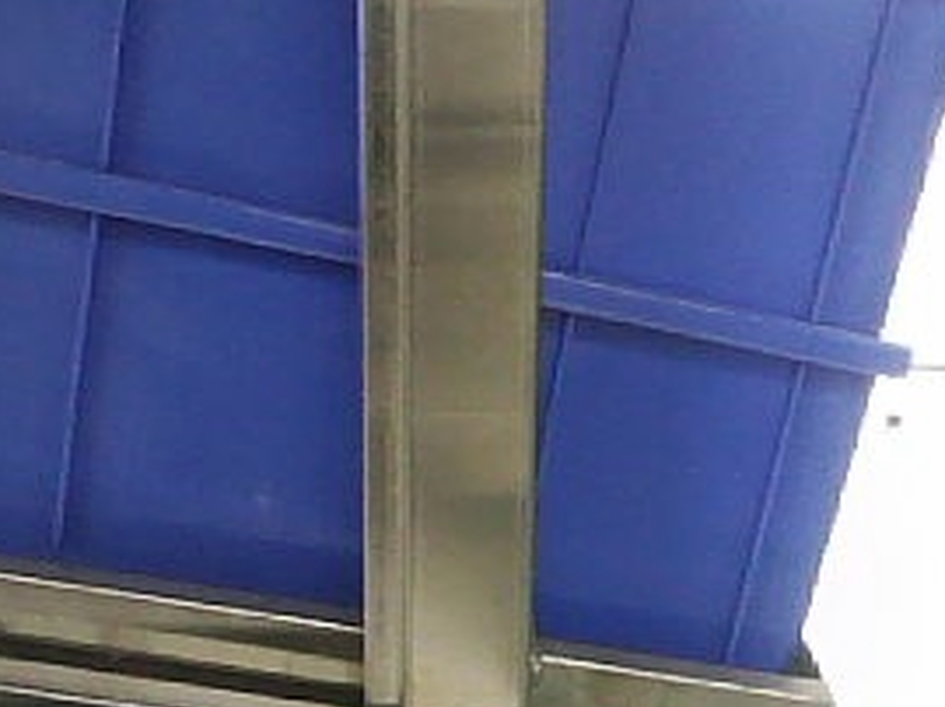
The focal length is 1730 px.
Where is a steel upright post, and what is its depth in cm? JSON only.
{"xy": [446, 257], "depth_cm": 62.3}
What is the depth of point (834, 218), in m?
0.728
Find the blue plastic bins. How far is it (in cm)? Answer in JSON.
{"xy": [92, 257], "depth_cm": 70.1}
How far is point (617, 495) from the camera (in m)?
0.756
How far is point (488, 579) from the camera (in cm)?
65.9
